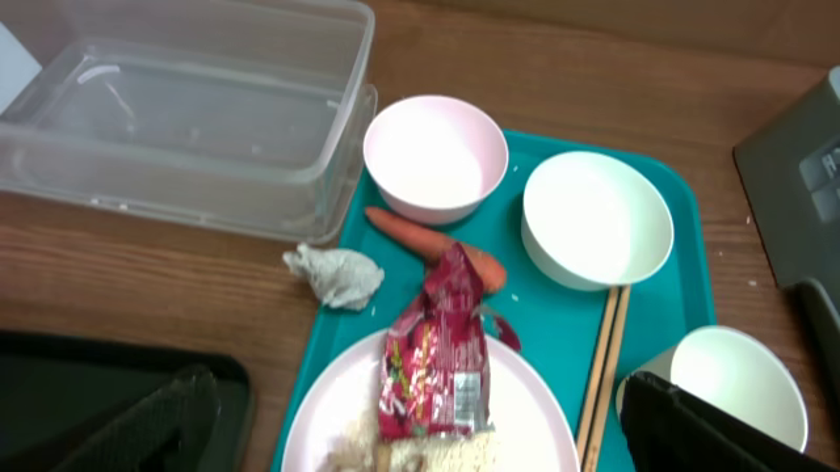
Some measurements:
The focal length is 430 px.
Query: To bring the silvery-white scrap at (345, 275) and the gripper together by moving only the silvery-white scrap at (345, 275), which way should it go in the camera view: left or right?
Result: right
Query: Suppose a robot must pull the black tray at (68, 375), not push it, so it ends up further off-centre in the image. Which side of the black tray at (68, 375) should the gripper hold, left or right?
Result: left
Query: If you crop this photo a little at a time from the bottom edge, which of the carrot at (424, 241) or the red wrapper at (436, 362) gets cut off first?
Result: the red wrapper
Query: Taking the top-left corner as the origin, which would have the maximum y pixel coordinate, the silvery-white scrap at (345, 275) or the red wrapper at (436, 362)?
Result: the red wrapper
